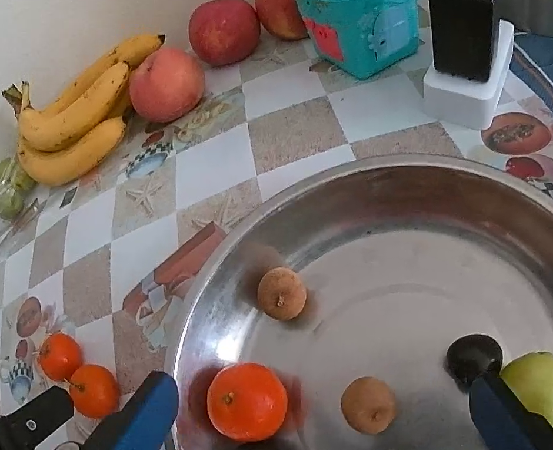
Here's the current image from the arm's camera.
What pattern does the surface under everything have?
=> It has white and grey-brown checks with printed pictures on some parts.
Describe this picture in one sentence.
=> A gripper reaches over a round metal tray holding several pieces of fruit, on a checked surface with bananas and other fruit around it.
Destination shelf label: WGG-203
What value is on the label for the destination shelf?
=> WGG-203
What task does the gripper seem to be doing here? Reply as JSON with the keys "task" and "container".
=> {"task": "picking up or placing fruit", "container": "round metal tray"}
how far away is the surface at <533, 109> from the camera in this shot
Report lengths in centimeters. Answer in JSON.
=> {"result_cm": 20.2}
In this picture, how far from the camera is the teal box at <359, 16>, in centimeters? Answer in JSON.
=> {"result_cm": 21.7}
